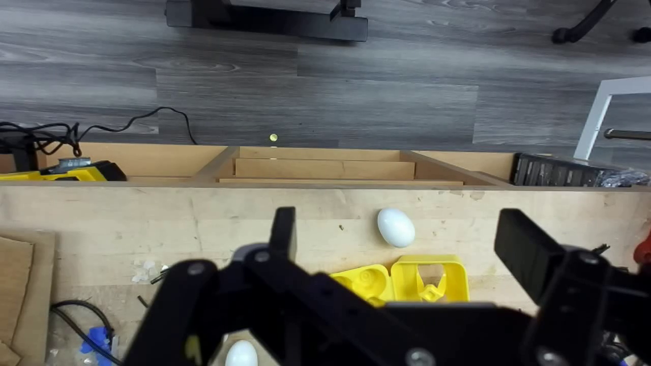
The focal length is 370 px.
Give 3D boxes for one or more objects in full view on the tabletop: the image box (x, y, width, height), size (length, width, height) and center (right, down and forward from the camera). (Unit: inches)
1. white egg: [377, 208, 38, 40]; [2.0, 1.9, 1.5]; [3.8, 2.4, 21.0] in

